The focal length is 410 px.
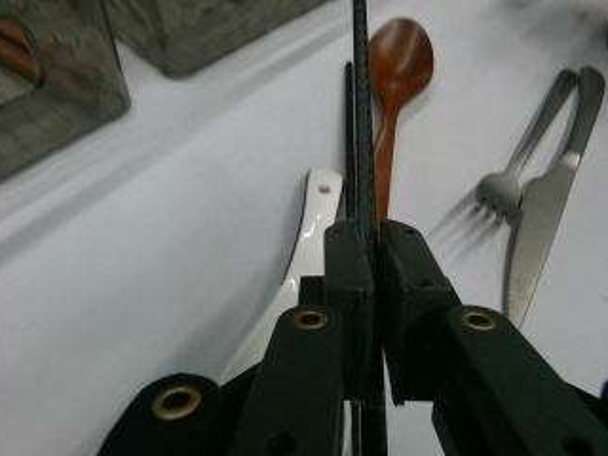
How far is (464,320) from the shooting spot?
6.8 centimetres

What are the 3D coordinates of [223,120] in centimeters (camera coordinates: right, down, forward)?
(-4.0, -5.4, 21.1)

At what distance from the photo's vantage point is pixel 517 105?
0.819 ft

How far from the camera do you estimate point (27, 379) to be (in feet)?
0.458

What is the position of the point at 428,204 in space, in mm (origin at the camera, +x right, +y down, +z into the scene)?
(61, -12, 198)

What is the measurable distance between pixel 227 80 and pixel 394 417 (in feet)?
0.604

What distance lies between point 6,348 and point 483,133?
0.788 feet

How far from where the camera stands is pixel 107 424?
0.444 feet

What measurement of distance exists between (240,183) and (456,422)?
147 millimetres

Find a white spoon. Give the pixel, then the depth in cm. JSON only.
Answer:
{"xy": [310, 228], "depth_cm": 16.9}

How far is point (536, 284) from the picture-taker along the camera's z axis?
0.179m

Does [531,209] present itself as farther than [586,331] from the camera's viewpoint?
Yes

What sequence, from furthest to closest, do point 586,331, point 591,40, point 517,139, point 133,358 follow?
point 591,40, point 517,139, point 586,331, point 133,358

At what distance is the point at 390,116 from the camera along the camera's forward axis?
0.695 ft

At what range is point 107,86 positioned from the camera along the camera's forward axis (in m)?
0.186

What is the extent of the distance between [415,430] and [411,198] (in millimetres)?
104

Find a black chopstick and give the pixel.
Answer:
[360,114]

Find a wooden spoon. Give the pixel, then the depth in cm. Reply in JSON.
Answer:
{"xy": [399, 65], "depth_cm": 23.0}

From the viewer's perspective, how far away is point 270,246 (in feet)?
0.578

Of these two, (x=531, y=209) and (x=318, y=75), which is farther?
(x=318, y=75)
